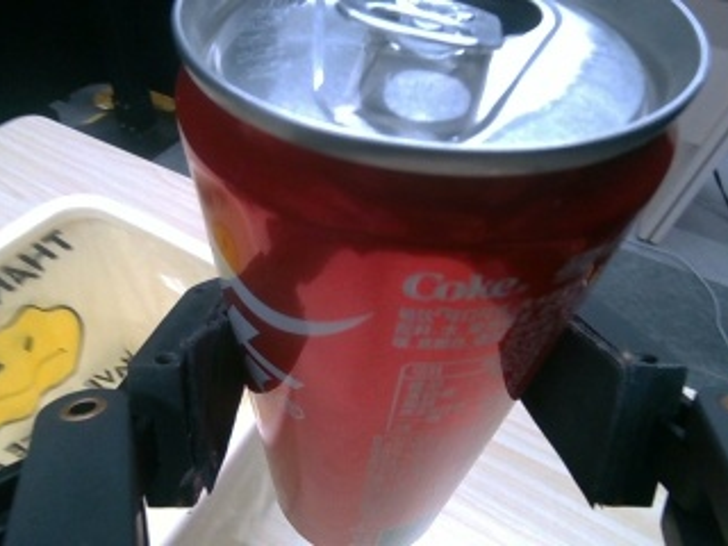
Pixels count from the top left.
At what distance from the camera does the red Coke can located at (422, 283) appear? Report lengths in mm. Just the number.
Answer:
55
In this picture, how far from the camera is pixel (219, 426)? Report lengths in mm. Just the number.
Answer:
81
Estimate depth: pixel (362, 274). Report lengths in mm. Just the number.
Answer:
54
